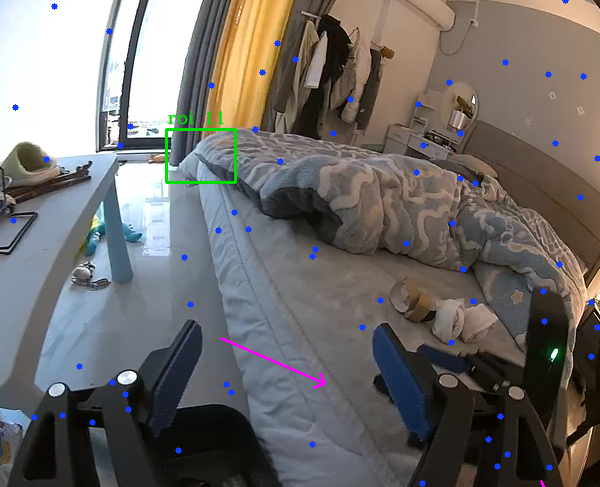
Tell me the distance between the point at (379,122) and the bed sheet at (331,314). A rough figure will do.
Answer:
255 cm
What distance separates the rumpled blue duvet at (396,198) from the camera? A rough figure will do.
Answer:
51 cm
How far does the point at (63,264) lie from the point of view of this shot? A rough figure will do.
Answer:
28 cm
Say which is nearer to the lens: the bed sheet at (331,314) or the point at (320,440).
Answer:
the point at (320,440)
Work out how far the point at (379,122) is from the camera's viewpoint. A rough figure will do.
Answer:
239 cm
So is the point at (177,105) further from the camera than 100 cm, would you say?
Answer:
yes
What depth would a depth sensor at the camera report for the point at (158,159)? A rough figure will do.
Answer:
183 cm
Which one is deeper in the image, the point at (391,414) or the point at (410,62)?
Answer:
the point at (410,62)
